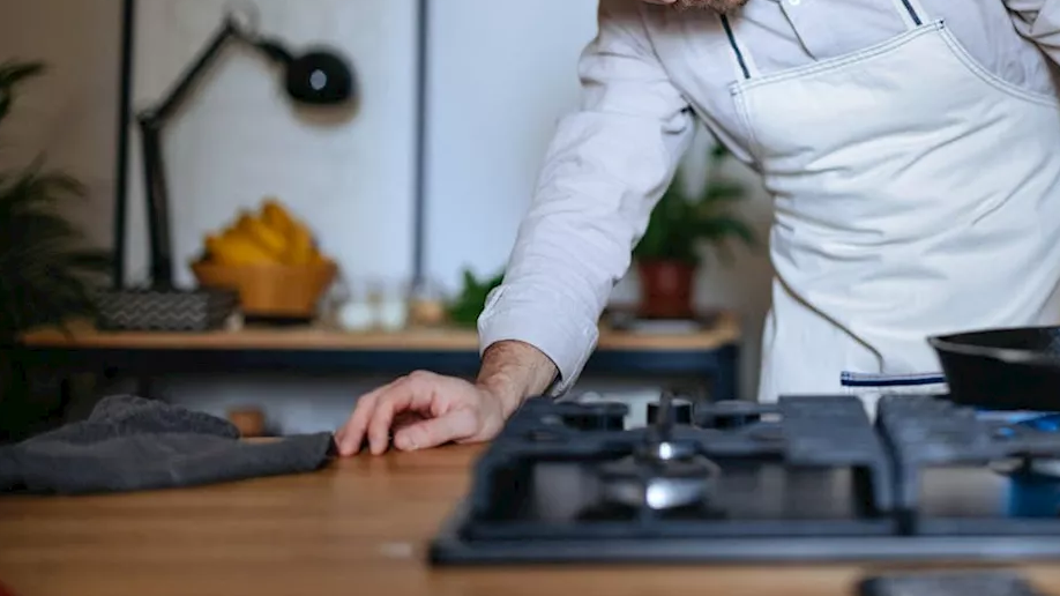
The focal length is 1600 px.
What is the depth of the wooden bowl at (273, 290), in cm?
335.5
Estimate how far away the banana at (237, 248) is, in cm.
338.3
